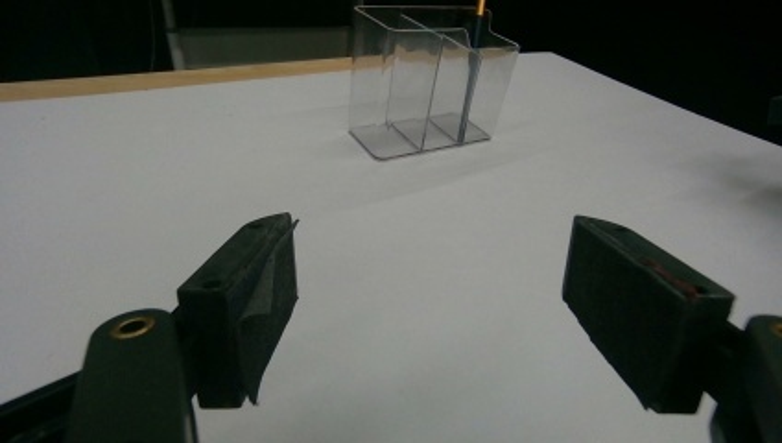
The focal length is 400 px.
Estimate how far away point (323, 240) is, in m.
0.251
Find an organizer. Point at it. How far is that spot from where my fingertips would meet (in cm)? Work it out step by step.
Where the fingertips would meet: at (425, 248), depth: about 11.4 cm
Organizer: at (432, 59), depth: about 29.4 cm
Forward = object depth - fingertip depth = 29.4 - 11.4 = 18.0 cm
Right of the fingertips: about 2.1 cm
Down from the fingertips: about -12.6 cm
Distance = sqrt(forward^2 + right^2 + down^2) = sqrt(18.0^2 + 2.1^2 + (-12.6)^2) = 22.1 cm
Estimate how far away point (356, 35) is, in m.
0.309
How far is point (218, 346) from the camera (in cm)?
6.2
